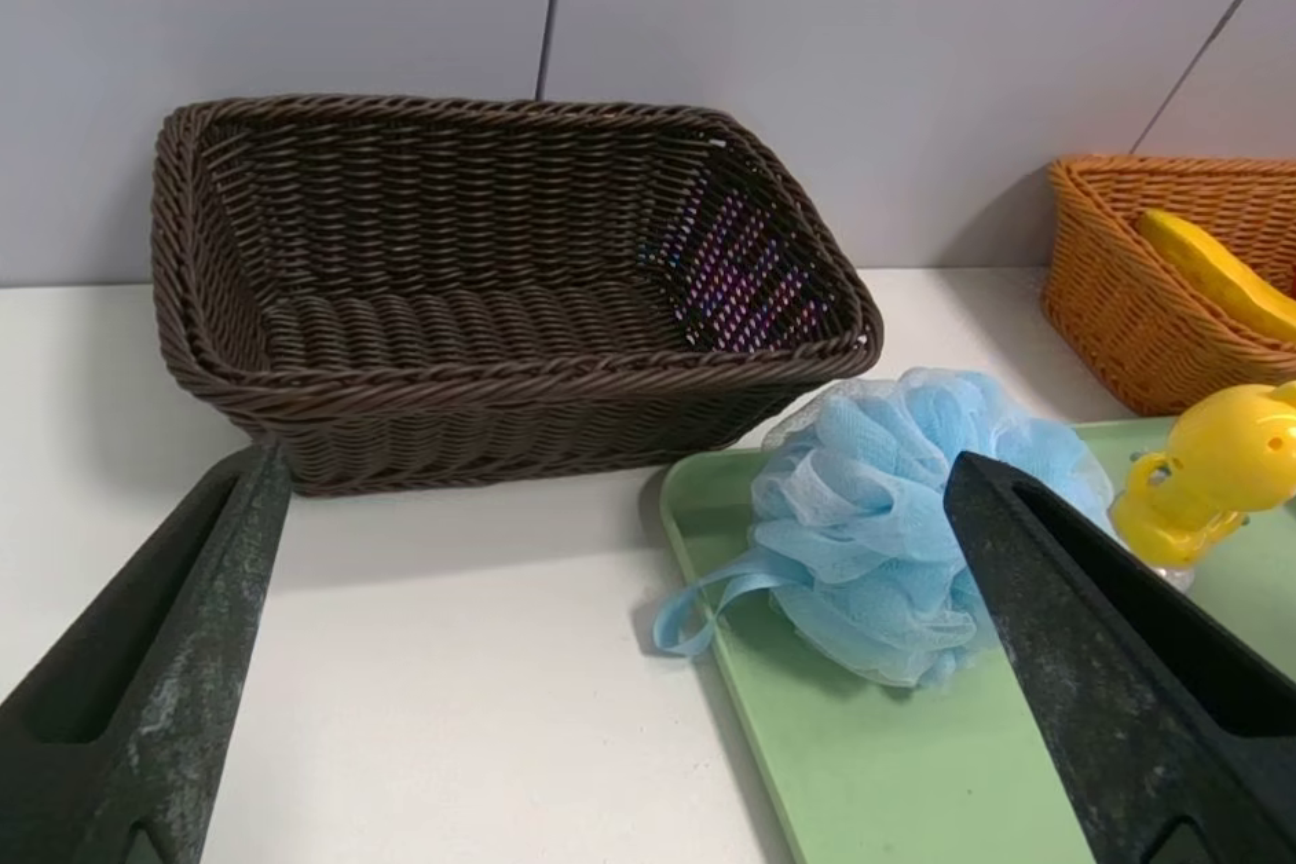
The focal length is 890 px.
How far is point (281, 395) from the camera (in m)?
0.31
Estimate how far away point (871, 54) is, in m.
0.47
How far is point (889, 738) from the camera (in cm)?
36.3
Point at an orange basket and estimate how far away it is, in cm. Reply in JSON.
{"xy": [1161, 346], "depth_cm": 49.3}
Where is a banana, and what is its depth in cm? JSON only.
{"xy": [1204, 256], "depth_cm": 55.9}
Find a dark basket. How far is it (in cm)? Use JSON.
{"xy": [495, 290], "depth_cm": 50.0}
